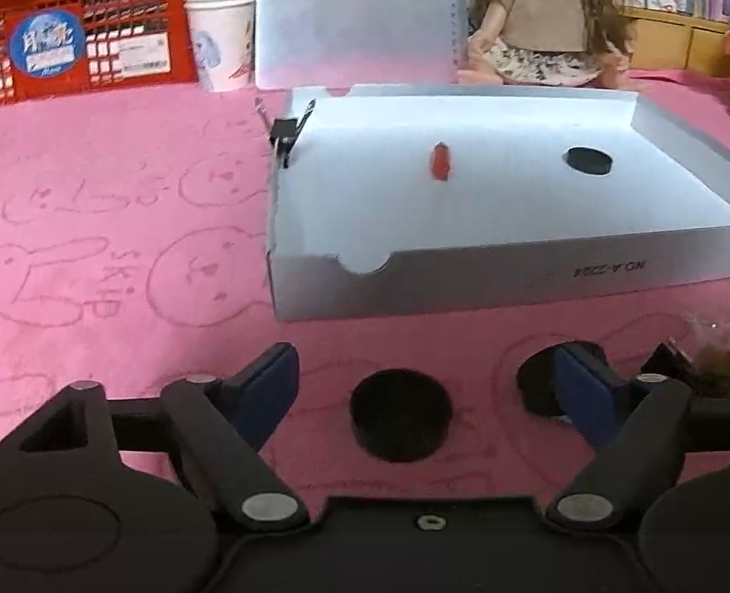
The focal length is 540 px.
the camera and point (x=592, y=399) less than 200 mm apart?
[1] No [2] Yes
[2]
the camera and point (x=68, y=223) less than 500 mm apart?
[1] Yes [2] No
[1]
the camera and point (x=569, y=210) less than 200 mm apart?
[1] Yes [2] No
[2]
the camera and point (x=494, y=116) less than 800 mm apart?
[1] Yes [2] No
[1]
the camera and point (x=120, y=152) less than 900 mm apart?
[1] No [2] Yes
[2]
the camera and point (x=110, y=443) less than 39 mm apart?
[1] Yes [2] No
[2]
